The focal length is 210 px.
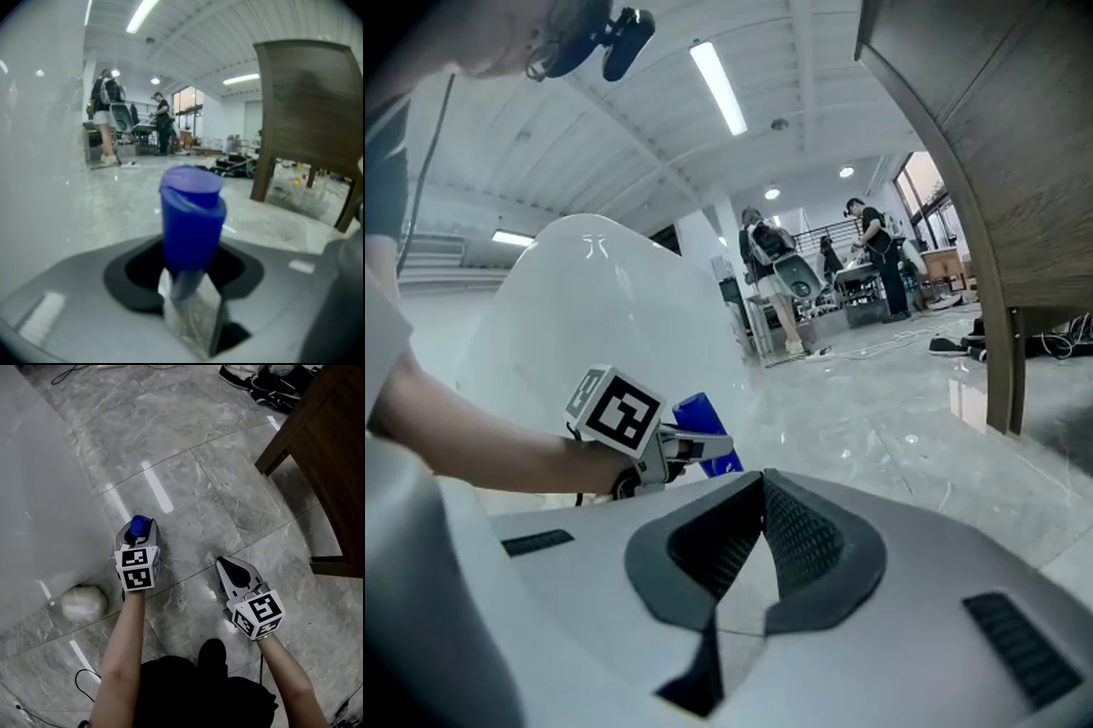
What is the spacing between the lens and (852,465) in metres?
0.288

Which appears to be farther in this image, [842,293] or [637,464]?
[842,293]

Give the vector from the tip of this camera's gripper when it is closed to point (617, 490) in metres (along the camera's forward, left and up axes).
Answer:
(0.090, 0.129, -0.074)

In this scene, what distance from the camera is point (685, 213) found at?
3148 millimetres

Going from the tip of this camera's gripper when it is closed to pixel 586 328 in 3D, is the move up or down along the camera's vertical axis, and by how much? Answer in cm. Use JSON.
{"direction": "up", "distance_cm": 11.2}

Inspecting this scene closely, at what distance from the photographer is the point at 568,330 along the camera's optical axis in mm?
296

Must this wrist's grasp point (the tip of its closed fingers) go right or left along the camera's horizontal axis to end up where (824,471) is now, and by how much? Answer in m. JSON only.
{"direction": "right", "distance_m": 0.141}

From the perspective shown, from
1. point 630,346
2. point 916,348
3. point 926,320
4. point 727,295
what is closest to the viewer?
point 630,346

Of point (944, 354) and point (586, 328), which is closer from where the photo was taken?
point (586, 328)

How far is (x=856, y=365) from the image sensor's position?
0.839 meters

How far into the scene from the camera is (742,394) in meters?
0.926

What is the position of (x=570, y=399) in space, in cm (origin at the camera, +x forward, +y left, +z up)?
(20.2, 16.6, -3.7)

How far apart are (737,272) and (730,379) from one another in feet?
8.291

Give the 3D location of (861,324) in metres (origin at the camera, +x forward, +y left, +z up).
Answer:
(2.617, -1.845, 0.561)

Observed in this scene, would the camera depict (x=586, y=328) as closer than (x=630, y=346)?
Yes

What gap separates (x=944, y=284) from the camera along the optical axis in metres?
1.948

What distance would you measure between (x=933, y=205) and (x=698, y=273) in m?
7.797

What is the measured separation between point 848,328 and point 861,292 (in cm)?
59.8

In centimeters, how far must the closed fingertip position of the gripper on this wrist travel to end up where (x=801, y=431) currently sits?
40.5

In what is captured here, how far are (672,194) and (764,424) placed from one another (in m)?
3.797

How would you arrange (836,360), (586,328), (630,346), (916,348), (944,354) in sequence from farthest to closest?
1. (836,360)
2. (916,348)
3. (944,354)
4. (630,346)
5. (586,328)

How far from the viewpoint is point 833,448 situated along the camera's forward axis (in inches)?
13.94

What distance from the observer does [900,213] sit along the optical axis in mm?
5253

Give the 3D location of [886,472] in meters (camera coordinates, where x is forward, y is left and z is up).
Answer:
(0.240, -0.223, -0.161)

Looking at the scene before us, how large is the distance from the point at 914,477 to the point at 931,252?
10.740 ft

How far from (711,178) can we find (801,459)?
3.955 m

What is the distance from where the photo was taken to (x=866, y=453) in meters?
0.302
